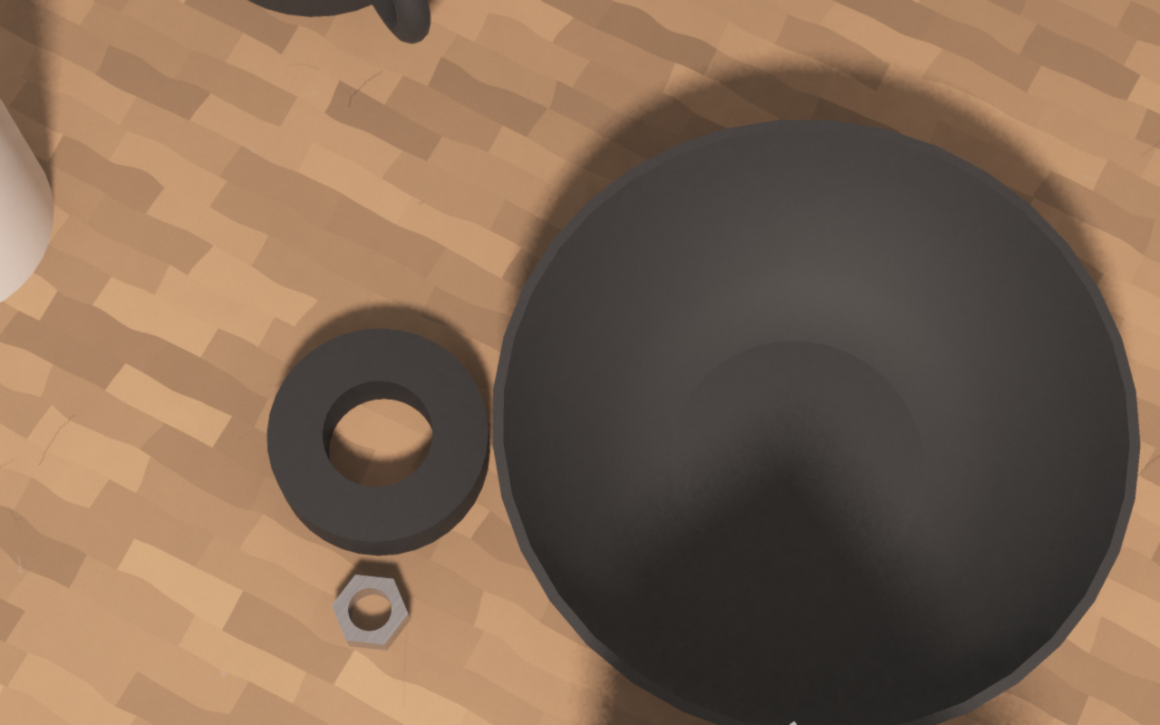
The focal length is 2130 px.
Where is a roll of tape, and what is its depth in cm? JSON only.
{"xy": [357, 382], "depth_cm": 62.3}
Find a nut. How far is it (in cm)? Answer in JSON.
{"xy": [362, 590], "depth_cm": 61.5}
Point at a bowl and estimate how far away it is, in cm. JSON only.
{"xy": [816, 429], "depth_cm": 63.6}
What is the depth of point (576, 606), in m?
0.575
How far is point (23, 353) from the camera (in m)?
0.644
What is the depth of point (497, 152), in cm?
66.6
